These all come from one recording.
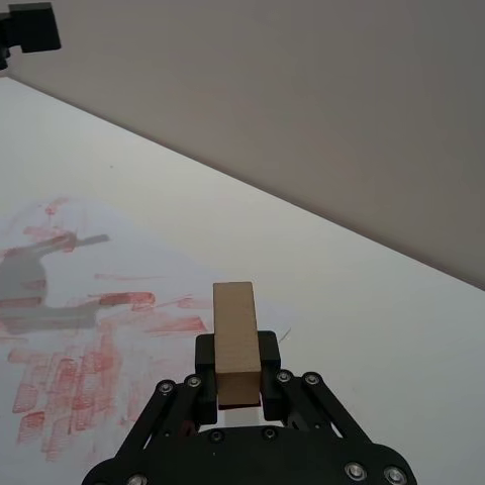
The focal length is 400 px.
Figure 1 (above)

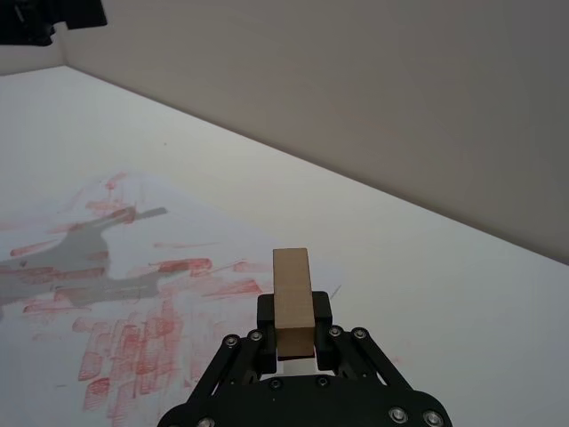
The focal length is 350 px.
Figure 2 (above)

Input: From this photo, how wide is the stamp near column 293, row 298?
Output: Looks like 1.8 cm.
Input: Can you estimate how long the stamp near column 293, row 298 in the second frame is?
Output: It measures roughly 5.0 cm.
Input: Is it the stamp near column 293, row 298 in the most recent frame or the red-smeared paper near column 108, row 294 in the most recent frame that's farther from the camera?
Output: The red-smeared paper is further away.
